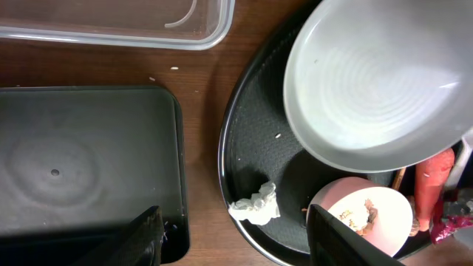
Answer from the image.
Tell me if the black tray @ (263, 155) is further right than the fingers. (yes/no)
yes
Relative to my gripper, is the bowl @ (345, 193) on the left or the right?
right
fingers to the white tissue wad how far
(in inches)
6.8
